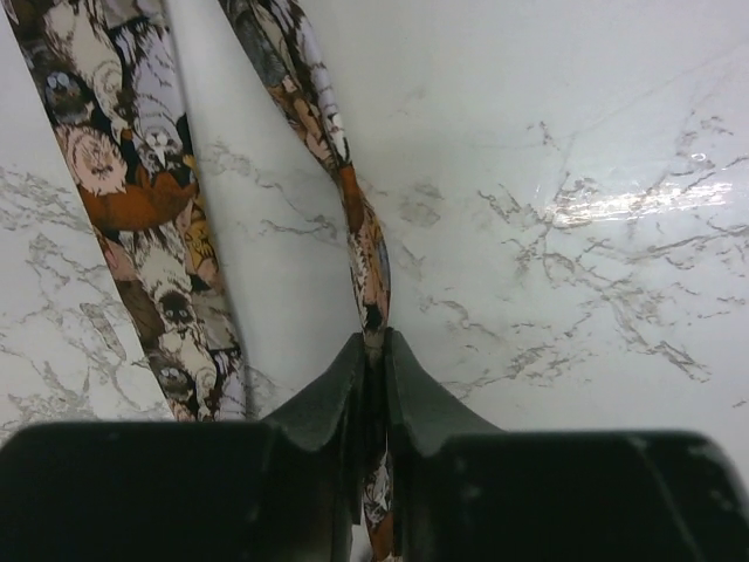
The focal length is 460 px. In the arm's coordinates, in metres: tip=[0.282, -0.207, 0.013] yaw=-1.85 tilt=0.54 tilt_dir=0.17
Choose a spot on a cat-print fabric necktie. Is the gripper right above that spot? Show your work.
Cat-print fabric necktie: pixel (100, 55)
Spot straight below the gripper: (379, 334)
Offset right in the picture ≈ -0.081 m
Offset up in the picture ≈ 0.086 m
Picture right, in the arm's axes = (cos(yaw), sin(yaw)) = (cos(-1.85), sin(-1.85)) = (-0.276, -0.961)
Picture up, in the arm's axes = (-sin(yaw), cos(yaw)) = (0.961, -0.276)
Move = offset right × picture right + offset up × picture up = -0.081 × (-0.276, -0.961) + 0.086 × (0.961, -0.276) = (0.105, 0.054) m
New position = tip + move = (0.282, -0.207) + (0.105, 0.054) = (0.387, -0.153) m
Distance to move = √(0.105² + 0.054²) = 0.118 m
Lined up (within 0.02 m)? 0.118 ≥ 0.02, so no
